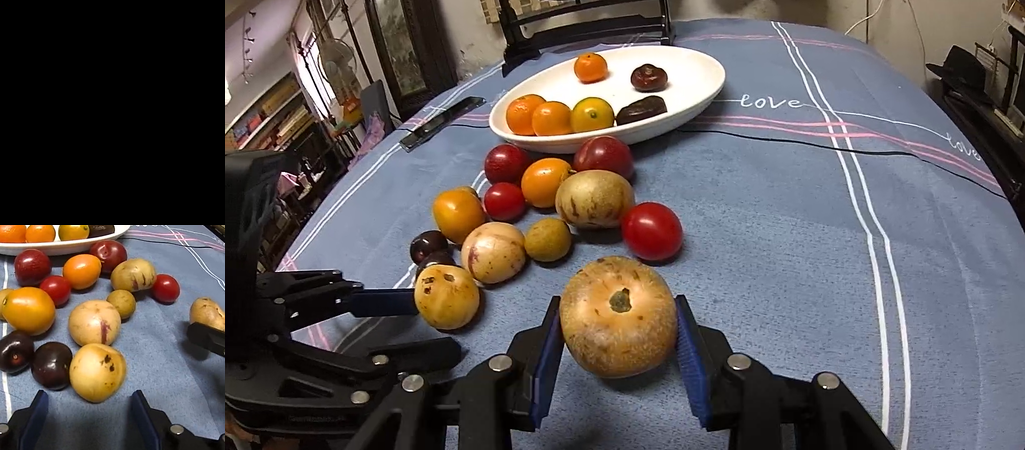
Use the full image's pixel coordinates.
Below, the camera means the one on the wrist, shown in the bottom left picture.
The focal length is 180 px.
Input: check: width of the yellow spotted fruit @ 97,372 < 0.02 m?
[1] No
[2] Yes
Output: 1
